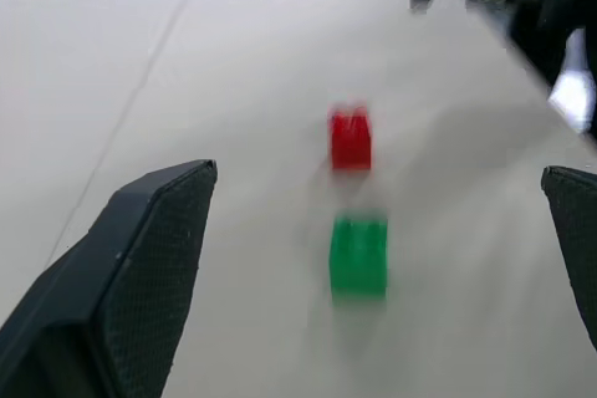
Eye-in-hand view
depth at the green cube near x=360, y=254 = 10.3 in
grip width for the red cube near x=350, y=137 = 1.1 in
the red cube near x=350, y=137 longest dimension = 1.8 in
